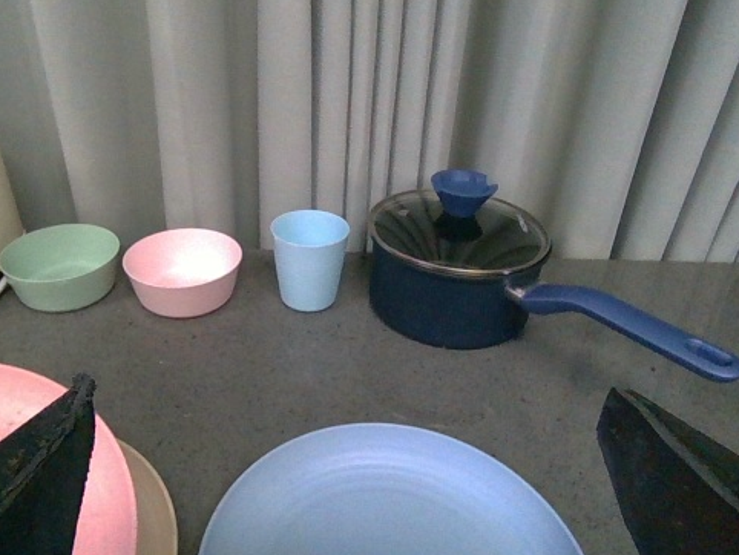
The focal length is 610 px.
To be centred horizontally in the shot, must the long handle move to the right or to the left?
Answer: Left
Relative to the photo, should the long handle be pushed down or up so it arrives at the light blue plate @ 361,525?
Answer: Down
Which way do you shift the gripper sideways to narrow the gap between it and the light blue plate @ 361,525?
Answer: Right
